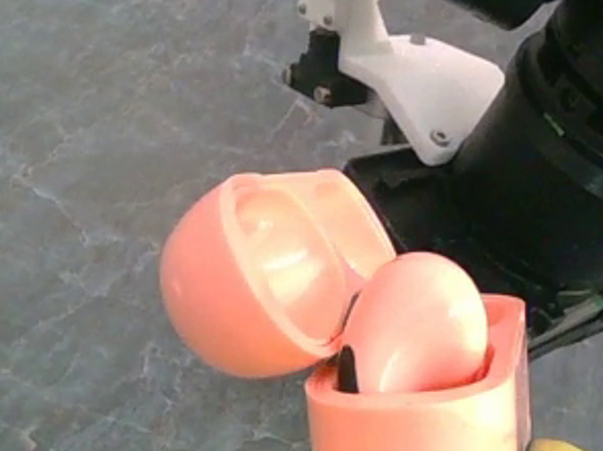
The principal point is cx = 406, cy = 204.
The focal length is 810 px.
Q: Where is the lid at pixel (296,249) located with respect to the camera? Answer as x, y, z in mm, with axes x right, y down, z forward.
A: (-12, 5, 90)
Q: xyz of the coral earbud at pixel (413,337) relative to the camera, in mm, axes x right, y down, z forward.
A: (1, 13, 80)
